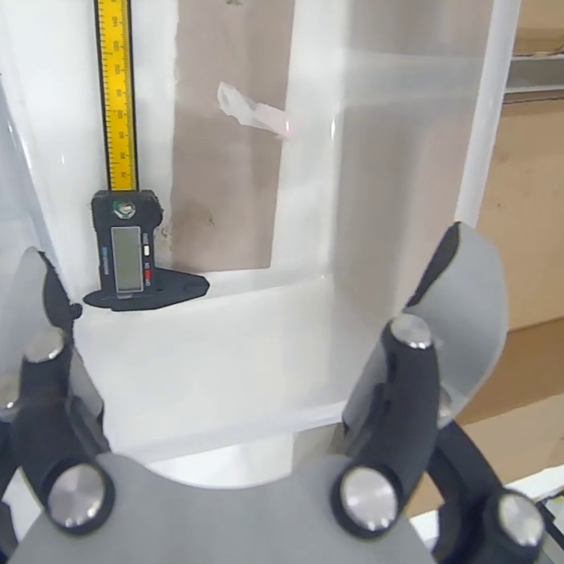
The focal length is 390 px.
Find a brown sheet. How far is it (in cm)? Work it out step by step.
Location: (237, 31)
Edges: (176, 49), (290, 53)
Size in pixels = √((290 - 176)² + (53 - 49)²) = 114 px
Actual size ≈ 5.8 cm
Depth = focal length · actual size / size in pixels = 390 · 5.8 / 114 = 19.8 cm
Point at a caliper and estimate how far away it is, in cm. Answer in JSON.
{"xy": [114, 70], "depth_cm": 17.5}
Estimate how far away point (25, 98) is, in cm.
17.9
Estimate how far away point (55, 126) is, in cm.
18.7
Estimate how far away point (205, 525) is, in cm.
5.5
